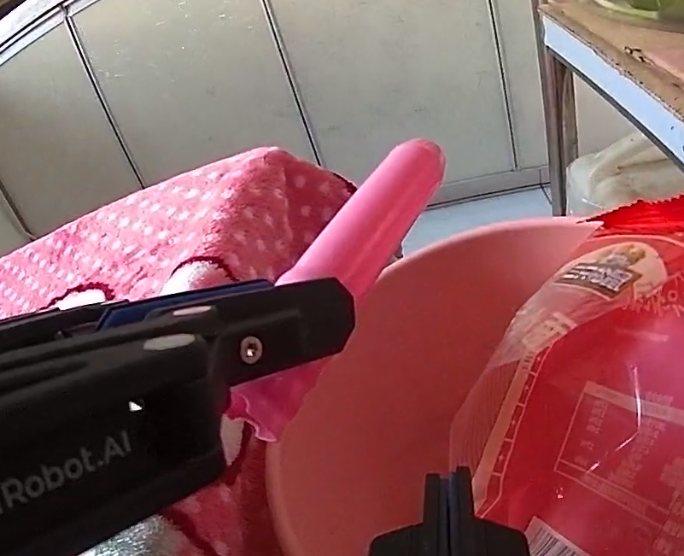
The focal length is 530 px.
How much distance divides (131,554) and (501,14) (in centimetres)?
98.3

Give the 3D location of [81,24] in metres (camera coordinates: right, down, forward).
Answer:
(-0.546, -0.521, 0.886)

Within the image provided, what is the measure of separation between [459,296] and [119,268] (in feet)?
0.666

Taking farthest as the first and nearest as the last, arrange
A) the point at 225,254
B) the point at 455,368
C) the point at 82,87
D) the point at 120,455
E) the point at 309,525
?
the point at 82,87, the point at 455,368, the point at 225,254, the point at 309,525, the point at 120,455

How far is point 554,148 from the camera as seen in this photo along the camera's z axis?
1.776ft

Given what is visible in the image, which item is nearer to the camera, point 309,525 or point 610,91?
point 309,525

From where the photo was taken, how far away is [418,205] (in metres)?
0.162

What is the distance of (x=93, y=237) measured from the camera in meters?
0.347

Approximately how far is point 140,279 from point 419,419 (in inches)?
6.93

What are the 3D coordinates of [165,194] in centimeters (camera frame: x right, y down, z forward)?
(-12.1, -5.9, 34.2)

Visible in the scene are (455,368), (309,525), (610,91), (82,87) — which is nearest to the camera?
(309,525)

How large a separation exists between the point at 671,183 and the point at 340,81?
0.698 meters

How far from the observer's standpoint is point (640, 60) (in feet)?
0.861

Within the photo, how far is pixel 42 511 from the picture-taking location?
44 mm

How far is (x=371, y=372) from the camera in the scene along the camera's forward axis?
0.258m

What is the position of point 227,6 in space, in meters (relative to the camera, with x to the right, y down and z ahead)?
(-0.232, -0.509, 0.880)

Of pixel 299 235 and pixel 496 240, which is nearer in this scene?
pixel 496 240

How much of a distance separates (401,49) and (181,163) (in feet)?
1.663

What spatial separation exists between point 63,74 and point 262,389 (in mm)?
1117

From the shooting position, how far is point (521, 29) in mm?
872

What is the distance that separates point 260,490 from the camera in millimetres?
190

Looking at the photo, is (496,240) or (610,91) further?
(610,91)

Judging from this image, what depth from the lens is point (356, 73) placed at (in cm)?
95.6
